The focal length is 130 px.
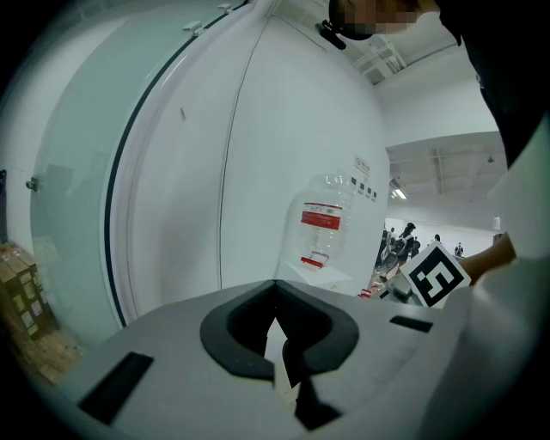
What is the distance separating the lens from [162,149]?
40.8cm

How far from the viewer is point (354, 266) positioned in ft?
3.40

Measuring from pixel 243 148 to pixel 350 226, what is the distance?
3.042ft

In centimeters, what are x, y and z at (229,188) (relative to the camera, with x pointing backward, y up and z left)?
(-56.6, 13.5, 21.0)

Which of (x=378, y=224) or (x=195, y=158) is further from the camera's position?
(x=378, y=224)

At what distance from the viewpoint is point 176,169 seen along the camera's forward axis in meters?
0.46

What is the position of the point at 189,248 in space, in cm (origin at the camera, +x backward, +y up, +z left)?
(-50.9, -13.7, 38.5)

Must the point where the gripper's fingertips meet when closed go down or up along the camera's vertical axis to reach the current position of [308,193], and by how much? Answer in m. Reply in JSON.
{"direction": "up", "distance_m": 0.174}

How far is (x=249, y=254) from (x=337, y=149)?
0.92m

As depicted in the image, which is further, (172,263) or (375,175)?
(375,175)

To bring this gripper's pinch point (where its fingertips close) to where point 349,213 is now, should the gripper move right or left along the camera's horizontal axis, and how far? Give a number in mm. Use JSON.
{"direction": "right", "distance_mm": 333}

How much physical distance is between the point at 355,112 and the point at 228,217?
1.47 metres

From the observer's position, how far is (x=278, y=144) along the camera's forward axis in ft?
2.12

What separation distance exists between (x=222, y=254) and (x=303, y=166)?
65.1 cm

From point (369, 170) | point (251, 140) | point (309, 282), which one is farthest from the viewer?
point (369, 170)

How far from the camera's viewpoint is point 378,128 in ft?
3.73

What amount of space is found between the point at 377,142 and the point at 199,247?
1878 mm

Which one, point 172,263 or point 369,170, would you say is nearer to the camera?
point 172,263

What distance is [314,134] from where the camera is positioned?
0.74 m

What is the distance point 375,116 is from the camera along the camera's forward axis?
1122 mm

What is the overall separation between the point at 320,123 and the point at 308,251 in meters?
0.84

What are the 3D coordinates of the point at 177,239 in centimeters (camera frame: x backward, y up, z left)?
(-48.4, -9.2, 42.9)

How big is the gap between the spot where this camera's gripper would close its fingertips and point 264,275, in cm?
62.2

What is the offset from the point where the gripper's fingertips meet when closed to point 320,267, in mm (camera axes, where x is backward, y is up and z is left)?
(-443, -172, -193)

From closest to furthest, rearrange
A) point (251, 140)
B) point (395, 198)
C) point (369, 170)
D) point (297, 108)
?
point (251, 140) < point (297, 108) < point (369, 170) < point (395, 198)

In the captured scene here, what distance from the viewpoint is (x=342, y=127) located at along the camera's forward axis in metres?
0.85

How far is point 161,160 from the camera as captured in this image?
41.4 cm
